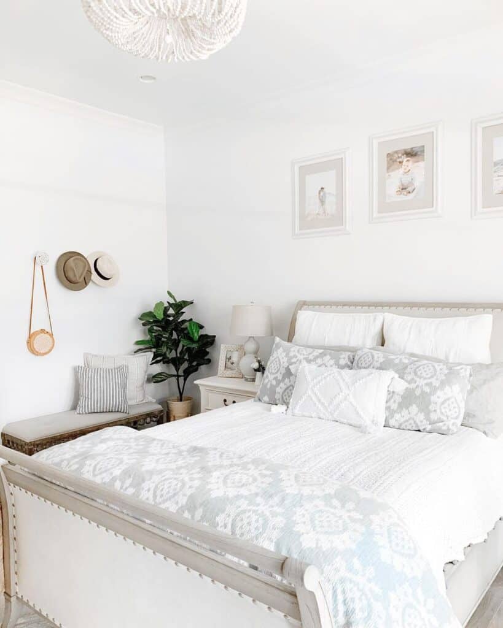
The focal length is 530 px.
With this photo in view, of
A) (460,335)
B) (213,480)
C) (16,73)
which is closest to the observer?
(213,480)

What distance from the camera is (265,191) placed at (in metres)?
3.95

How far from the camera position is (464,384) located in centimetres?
238

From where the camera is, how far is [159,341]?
4242mm

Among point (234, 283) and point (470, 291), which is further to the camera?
point (234, 283)

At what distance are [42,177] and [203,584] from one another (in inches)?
127

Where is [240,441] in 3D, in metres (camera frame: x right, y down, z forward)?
(-0.05, 0.55, 2.28)

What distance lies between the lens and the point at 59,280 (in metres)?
3.86

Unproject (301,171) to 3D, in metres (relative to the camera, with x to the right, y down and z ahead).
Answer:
(0.35, -1.00, 3.71)

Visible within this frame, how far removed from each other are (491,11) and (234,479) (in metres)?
2.59

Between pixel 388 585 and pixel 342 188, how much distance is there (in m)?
2.70

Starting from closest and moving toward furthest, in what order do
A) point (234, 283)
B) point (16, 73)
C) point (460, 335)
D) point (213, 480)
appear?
point (213, 480)
point (460, 335)
point (16, 73)
point (234, 283)

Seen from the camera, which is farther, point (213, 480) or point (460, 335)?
point (460, 335)

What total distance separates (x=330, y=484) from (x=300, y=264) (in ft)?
7.72

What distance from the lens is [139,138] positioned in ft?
14.5

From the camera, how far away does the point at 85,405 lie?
12.2ft

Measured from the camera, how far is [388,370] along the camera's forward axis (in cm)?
255

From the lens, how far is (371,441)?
222cm

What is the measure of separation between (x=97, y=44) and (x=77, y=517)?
8.20ft

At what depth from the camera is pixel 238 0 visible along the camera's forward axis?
1.68 m

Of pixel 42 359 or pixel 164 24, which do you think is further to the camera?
pixel 42 359

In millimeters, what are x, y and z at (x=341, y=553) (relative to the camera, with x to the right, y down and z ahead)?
(221, 586, 1296)

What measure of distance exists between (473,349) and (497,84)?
145 centimetres
